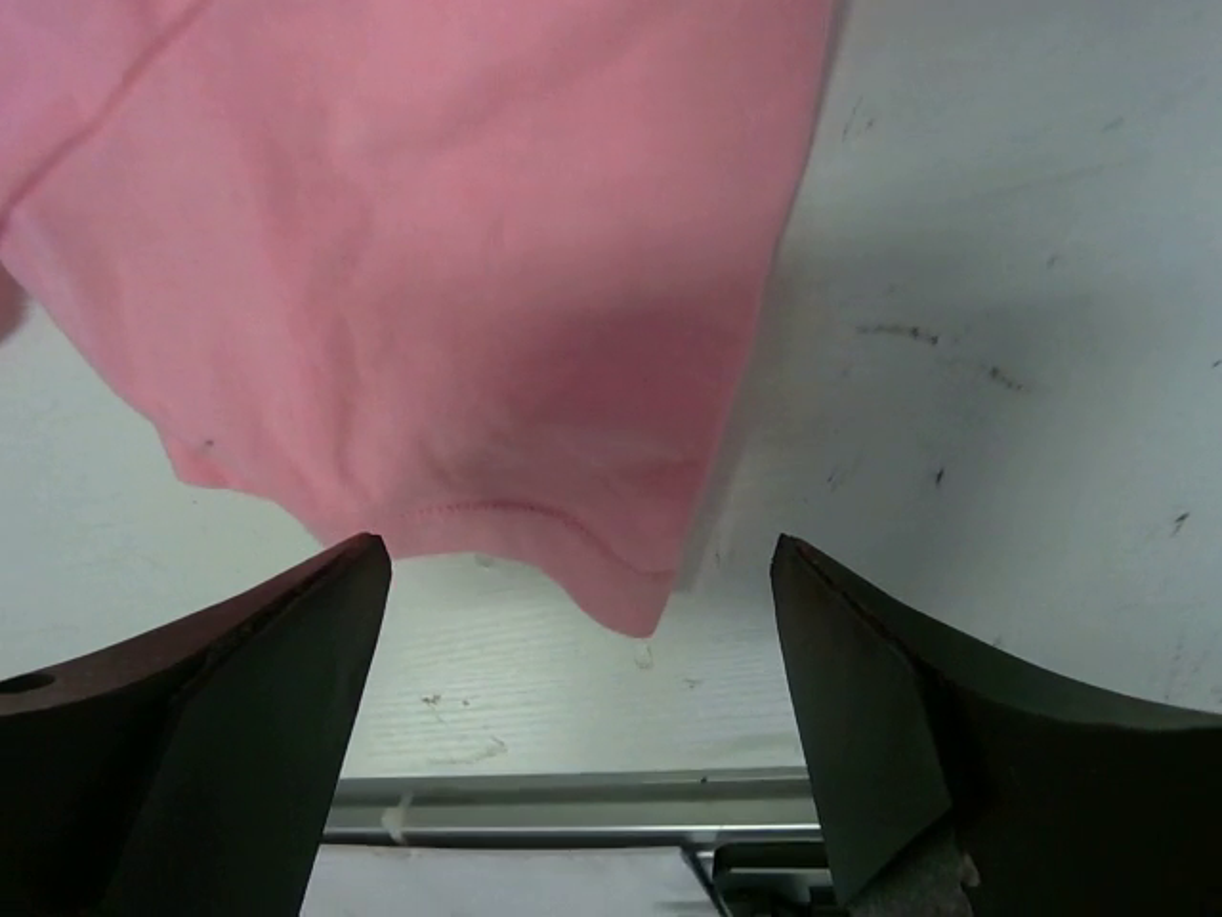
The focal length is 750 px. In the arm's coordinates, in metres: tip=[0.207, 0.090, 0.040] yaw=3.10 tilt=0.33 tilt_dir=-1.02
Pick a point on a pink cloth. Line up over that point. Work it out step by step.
Pink cloth: pixel (417, 262)
Going straight down, the gripper lands at: (606, 475)
Error right in the picture ≈ -0.039 m
Error up in the picture ≈ 0.047 m
Picture right, in the arm's axes = (cos(yaw), sin(yaw)) = (cos(3.10), sin(3.10)) = (-0.999, 0.042)
Picture up, in the arm's axes = (-sin(yaw), cos(yaw)) = (-0.042, -0.999)
Move = error right · picture right + error up · picture up = -0.039 · (-0.999, 0.042) + 0.047 · (-0.042, -0.999) = (0.037, -0.049) m
New position = tip + move = (0.207, 0.090) + (0.037, -0.049) = (0.244, 0.041) m
Distance to move = √(0.037² + (-0.049)²) = 0.061 m
Lined up to begin with (within 0.02 m)? 0.061 ≥ 0.02, so no
